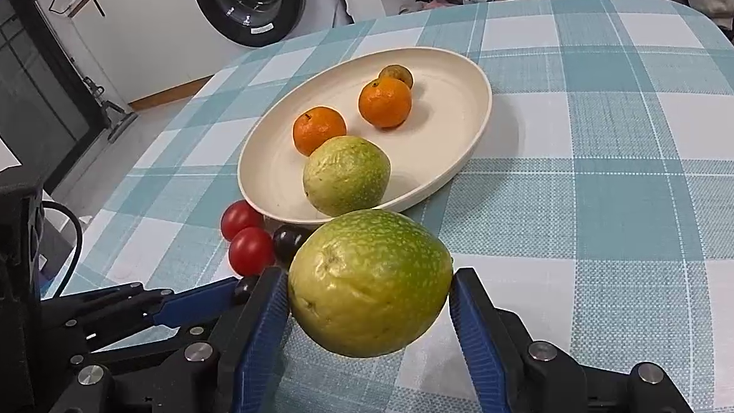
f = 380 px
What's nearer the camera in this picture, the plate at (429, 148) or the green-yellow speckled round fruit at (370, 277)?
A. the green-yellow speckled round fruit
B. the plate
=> A.
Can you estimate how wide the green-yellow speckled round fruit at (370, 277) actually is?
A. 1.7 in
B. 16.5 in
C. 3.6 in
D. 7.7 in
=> A.
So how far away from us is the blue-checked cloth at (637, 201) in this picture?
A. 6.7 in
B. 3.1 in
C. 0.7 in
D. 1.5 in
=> A.
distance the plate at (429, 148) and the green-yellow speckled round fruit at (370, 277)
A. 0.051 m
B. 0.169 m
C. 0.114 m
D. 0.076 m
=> B.
